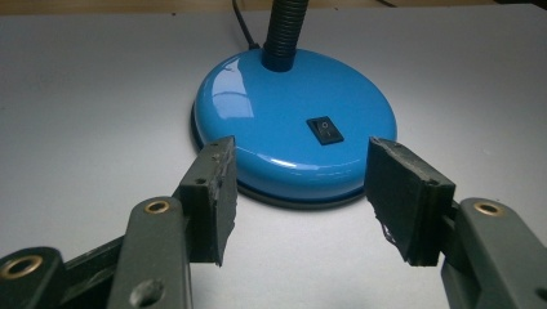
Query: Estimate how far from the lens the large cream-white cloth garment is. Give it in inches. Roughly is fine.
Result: No large cream-white cloth garment in view.
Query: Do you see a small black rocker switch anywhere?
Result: Yes.
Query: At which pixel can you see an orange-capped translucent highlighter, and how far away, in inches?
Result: Not in this picture.
